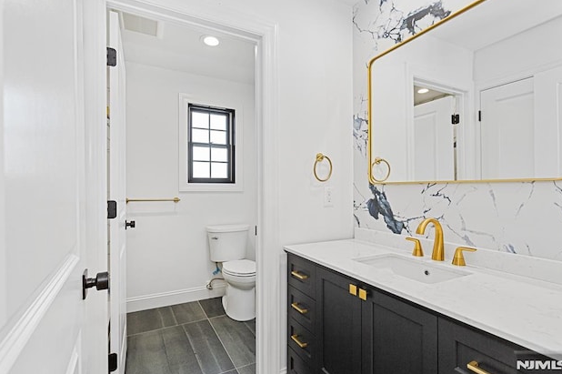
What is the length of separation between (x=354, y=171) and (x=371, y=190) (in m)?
0.21

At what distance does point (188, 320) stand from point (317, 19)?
2.63 m

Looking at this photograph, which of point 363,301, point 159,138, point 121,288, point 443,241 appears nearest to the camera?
point 363,301

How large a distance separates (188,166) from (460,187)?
2512mm

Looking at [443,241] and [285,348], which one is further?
[285,348]

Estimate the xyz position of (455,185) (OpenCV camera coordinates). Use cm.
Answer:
(87, -1, 149)

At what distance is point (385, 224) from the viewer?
1.86 meters

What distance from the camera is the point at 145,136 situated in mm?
2887

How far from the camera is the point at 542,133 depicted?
3.85 feet

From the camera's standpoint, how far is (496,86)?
133 centimetres

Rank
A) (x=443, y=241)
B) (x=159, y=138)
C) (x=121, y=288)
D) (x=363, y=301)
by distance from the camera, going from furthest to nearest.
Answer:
1. (x=159, y=138)
2. (x=121, y=288)
3. (x=443, y=241)
4. (x=363, y=301)

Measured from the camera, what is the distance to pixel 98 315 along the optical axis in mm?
1336

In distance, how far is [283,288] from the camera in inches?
72.2

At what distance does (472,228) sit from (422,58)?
3.11ft

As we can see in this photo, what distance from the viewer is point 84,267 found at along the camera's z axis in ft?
2.81

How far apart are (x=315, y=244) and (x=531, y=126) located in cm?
121

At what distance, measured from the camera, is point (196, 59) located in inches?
109

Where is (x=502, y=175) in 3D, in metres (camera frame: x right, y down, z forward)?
(0.96, -0.05, 1.29)

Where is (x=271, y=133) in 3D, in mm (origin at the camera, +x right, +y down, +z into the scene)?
(-57, -321, 1786)

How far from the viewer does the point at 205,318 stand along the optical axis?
8.96ft

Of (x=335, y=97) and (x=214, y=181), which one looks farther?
(x=214, y=181)

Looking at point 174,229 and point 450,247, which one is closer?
point 450,247

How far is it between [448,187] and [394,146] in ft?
1.42
